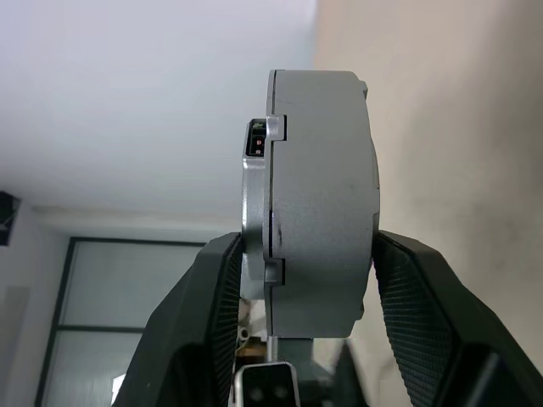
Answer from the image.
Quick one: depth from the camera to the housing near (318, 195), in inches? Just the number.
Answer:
3.5
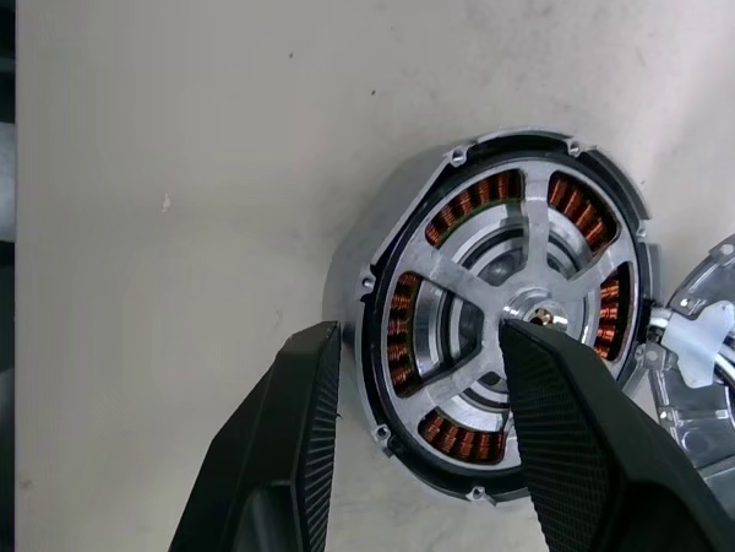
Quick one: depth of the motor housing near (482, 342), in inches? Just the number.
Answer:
4.1
